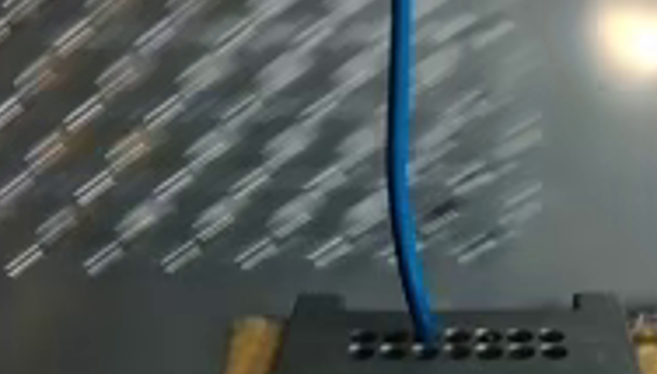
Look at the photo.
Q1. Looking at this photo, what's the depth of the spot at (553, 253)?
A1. Roughly 0.287 m

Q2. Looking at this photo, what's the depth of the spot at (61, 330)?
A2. Roughly 0.290 m

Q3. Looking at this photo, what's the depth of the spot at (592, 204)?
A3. Roughly 0.285 m

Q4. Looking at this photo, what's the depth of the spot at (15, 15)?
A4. Roughly 0.274 m

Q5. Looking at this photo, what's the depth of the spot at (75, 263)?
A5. Roughly 0.287 m

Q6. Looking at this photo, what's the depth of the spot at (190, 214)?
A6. Roughly 0.285 m

